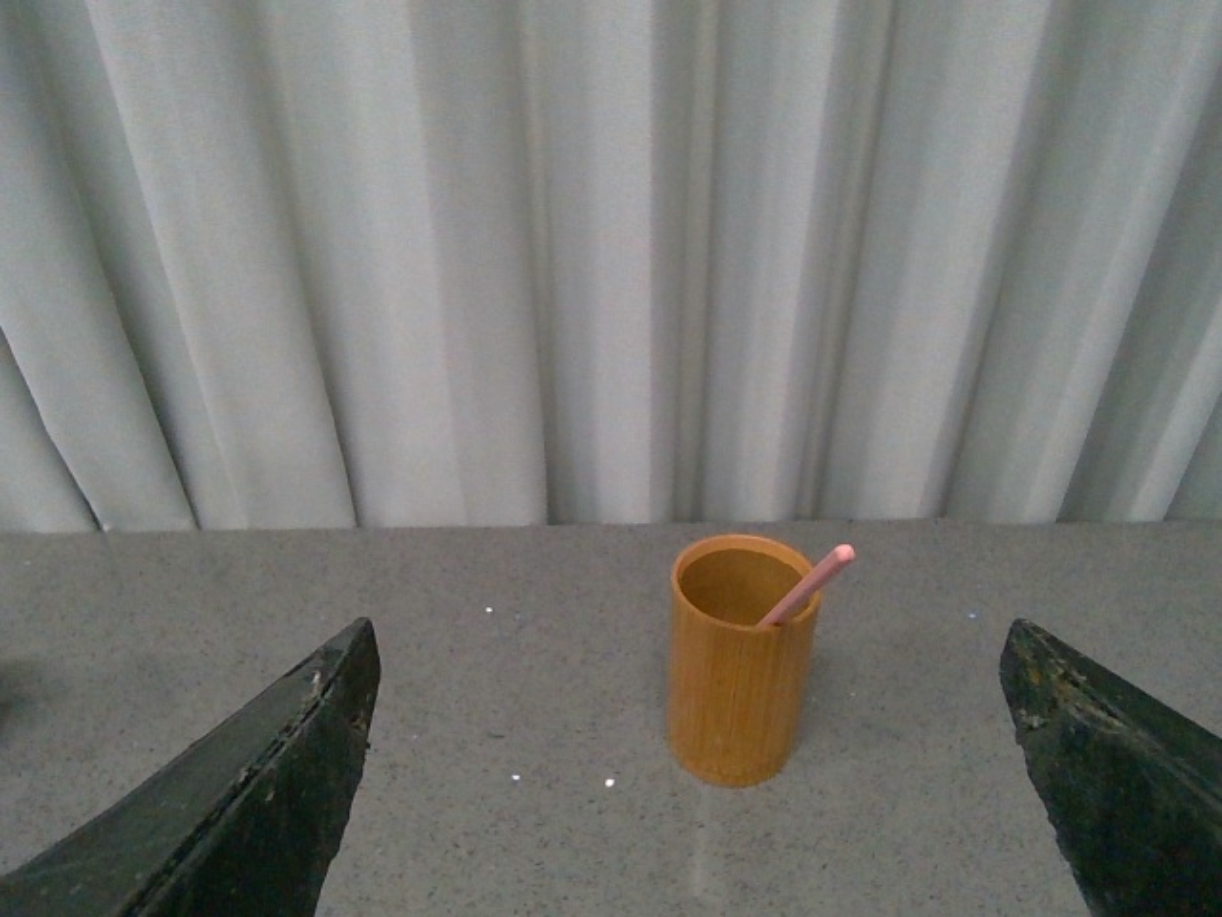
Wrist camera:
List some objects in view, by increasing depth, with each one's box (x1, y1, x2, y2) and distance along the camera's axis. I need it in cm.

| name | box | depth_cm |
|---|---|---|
| pink stick | [756, 544, 855, 629] | 32.0 |
| orange cup | [668, 535, 821, 787] | 40.5 |
| gray curtain | [0, 0, 1222, 531] | 54.9 |

